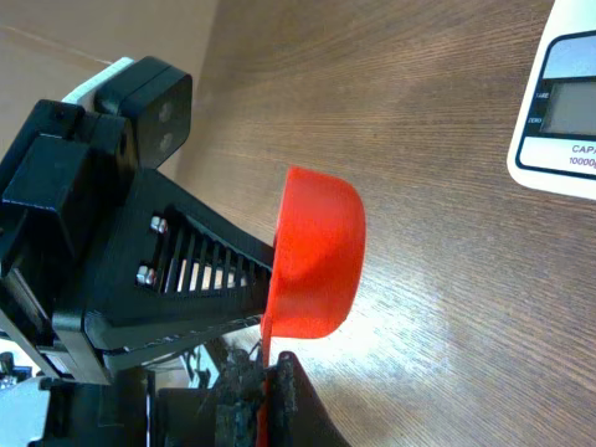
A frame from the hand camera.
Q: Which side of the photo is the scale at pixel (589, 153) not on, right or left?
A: Left
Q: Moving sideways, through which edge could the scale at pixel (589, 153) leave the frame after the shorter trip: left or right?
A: Right
